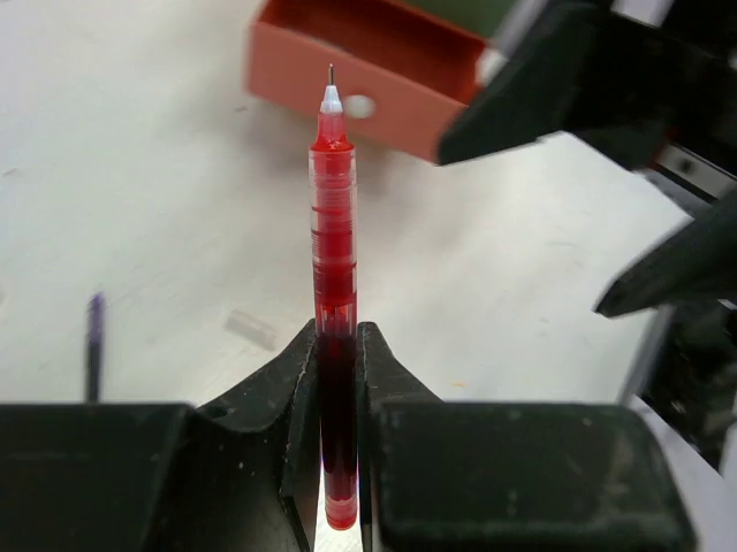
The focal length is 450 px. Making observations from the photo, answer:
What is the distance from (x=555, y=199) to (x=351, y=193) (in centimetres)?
52.6

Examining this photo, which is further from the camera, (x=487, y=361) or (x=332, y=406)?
(x=487, y=361)

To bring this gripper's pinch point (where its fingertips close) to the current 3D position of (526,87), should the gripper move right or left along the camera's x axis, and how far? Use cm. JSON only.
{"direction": "right", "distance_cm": 7.1}

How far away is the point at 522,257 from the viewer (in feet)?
1.624

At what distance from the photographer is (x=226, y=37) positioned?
494 mm

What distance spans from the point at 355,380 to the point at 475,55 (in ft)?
1.245

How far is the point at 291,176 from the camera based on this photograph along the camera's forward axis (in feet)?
1.451

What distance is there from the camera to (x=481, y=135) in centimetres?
18.3

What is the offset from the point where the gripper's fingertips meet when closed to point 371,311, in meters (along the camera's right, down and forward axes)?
(0.016, 0.011, 0.257)

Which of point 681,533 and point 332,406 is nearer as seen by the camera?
point 681,533

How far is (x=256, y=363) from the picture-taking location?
1.162 feet

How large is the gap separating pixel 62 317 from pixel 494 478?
0.369 meters

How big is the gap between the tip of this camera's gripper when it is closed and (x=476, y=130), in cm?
9.8

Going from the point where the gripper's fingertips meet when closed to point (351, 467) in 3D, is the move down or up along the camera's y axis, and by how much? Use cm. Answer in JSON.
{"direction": "down", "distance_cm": 3.3}

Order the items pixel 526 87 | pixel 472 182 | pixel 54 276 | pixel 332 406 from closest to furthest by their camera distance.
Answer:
pixel 332 406 < pixel 526 87 < pixel 54 276 < pixel 472 182

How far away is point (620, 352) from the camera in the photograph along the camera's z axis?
0.480 meters

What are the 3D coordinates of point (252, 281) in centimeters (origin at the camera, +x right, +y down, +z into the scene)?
(-9.1, 0.1, 38.3)

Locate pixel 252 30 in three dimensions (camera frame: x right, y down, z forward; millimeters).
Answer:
(-76, -177, 318)

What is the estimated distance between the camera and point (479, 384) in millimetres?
410

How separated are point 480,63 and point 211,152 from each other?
25.7 centimetres

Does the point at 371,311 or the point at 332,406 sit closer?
the point at 332,406

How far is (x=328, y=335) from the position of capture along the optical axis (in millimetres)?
106

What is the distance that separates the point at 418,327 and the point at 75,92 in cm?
37.8

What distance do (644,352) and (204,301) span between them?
45.7cm

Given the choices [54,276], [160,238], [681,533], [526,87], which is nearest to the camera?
[681,533]

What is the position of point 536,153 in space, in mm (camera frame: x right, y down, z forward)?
(227, -164, 581)

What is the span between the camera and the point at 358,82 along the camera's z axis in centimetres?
34.1
